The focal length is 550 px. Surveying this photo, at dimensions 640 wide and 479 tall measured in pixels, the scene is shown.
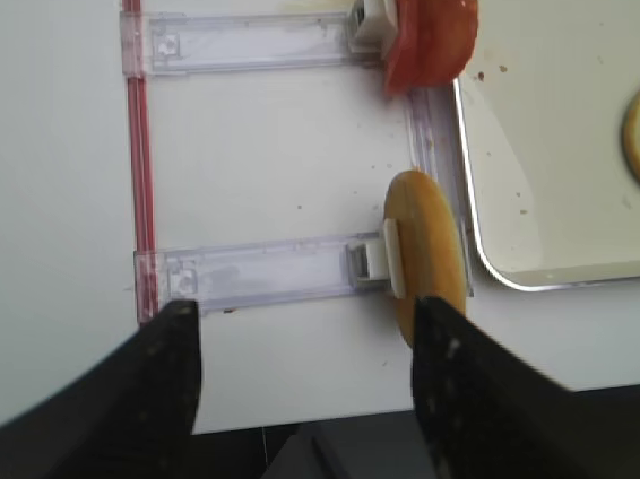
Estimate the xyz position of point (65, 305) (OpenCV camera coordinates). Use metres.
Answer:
(-0.139, 0.036, 0.302)

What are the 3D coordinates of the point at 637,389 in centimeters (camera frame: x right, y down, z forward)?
(18.6, 8.8, 33.9)

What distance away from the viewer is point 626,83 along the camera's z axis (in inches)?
13.98

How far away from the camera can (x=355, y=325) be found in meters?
0.322

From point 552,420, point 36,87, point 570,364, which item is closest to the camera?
point 552,420

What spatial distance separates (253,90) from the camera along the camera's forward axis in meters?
0.327

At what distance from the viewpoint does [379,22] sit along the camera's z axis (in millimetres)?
299

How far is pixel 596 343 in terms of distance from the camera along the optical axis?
1.108 feet

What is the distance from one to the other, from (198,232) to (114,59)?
0.113m

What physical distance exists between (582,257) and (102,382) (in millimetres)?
321

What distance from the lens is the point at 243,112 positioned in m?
0.325

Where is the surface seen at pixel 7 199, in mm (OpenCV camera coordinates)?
(-173, -22, 303)

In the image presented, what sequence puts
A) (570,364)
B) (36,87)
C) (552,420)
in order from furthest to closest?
(570,364) → (36,87) → (552,420)

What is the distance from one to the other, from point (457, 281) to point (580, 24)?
226 millimetres

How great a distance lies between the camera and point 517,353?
1.088ft

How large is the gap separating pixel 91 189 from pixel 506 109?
252mm

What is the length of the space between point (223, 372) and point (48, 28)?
222mm

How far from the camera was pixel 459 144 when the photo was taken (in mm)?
331

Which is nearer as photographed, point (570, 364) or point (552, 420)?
point (552, 420)

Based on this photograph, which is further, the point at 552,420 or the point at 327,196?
the point at 327,196

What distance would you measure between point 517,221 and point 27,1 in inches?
12.49

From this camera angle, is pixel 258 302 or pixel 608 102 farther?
pixel 608 102

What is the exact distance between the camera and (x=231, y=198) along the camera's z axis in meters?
0.319
